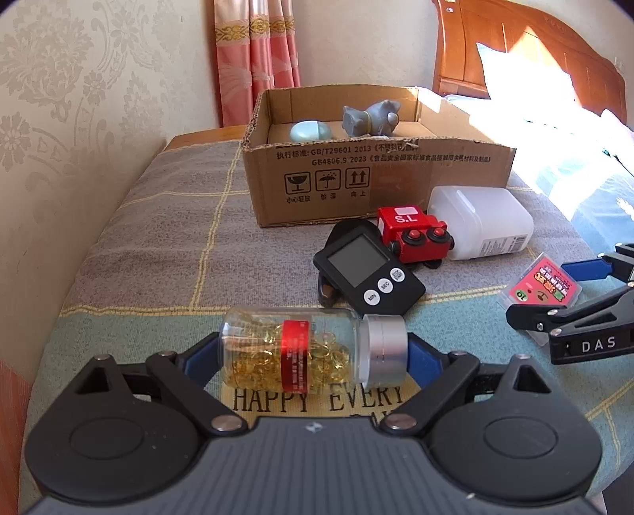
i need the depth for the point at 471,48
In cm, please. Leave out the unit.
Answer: 92.9
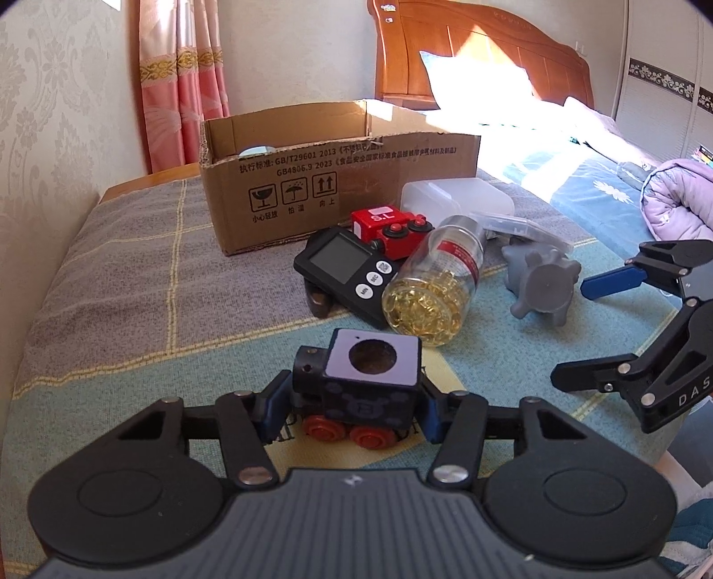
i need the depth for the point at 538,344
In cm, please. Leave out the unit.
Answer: 18.9
